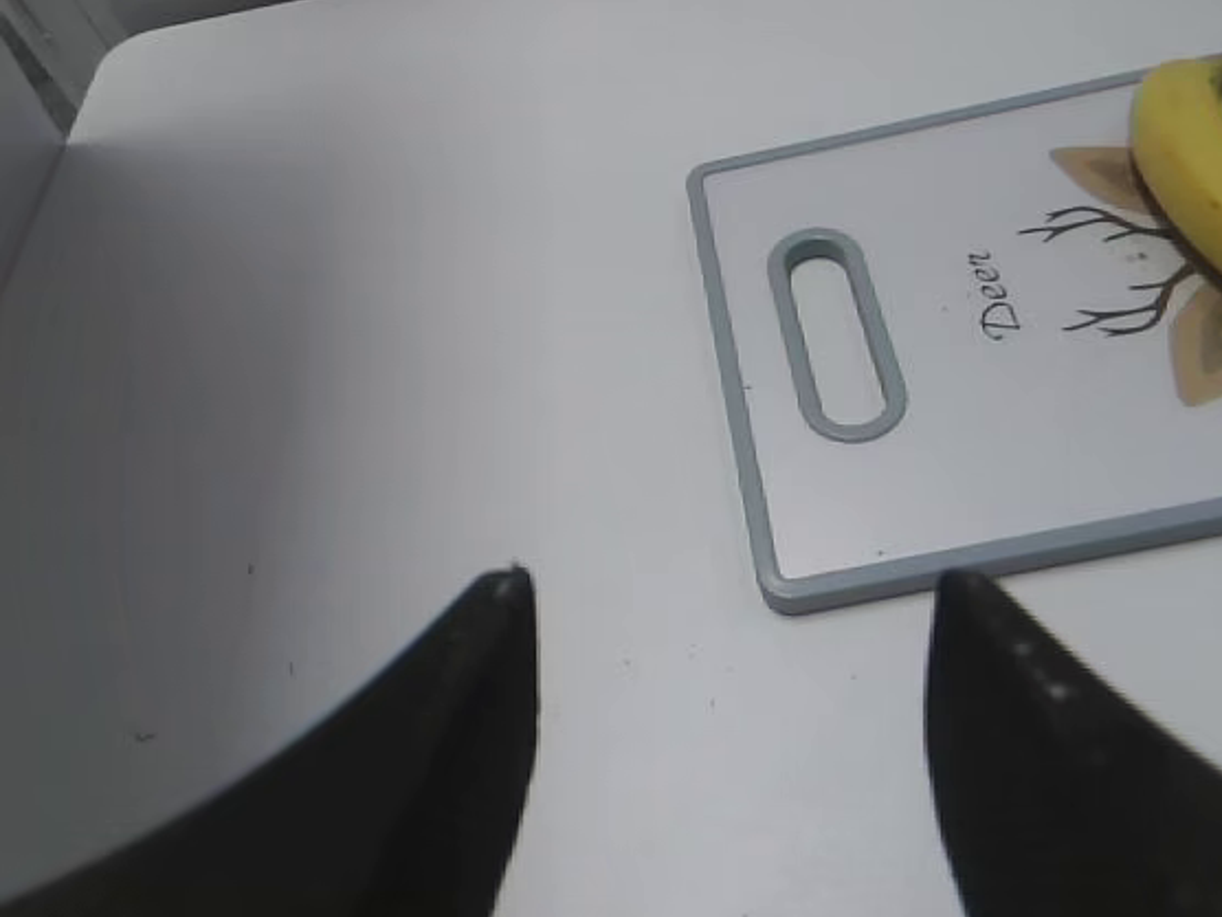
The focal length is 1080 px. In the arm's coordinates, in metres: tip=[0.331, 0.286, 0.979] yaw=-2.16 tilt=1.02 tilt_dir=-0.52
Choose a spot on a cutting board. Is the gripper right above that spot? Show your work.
Cutting board: pixel (1034, 392)
Where the gripper would land: below the picture
Offset right in the picture ~ 0.091 m
Offset up in the picture ~ 0.177 m
Picture right, in the arm's axes = (cos(yaw), sin(yaw)) = (cos(-2.16), sin(-2.16)) = (-0.556, -0.831)
Picture up, in the arm's axes = (-sin(yaw), cos(yaw)) = (0.831, -0.556)
Move = offset right * picture right + offset up * picture up = 0.091 * (-0.556, -0.831) + 0.177 * (0.831, -0.556) = (0.096, -0.174) m
Goal = tip + move = (0.331, 0.286) + (0.096, -0.174) = (0.427, 0.112) m
Distance to move = sqrt(0.096**2 + (-0.174)**2) = 0.199 m
Lined up (within 0.02 m)? 0.199 >= 0.02, so no
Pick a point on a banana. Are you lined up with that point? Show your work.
Banana: pixel (1214, 188)
Where the gripper would land: below the picture
Offset right in the picture ~ 0.160 m
Offset up in the picture ~ 0.241 m
Picture right, in the arm's axes = (cos(yaw), sin(yaw)) = (cos(-2.16), sin(-2.16)) = (-0.556, -0.831)
Picture up, in the arm's axes = (-sin(yaw), cos(yaw)) = (0.831, -0.556)
Move = offset right * picture right + offset up * picture up = 0.160 * (-0.556, -0.831) + 0.241 * (0.831, -0.556) = (0.111, -0.267) m
Goal = tip + move = (0.331, 0.286) + (0.111, -0.267) = (0.442, 0.019) m
Distance to move = sqrt(0.111**2 + (-0.267)**2) = 0.289 m
Lined up (within 0.02 m)? 0.289 >= 0.02, so no
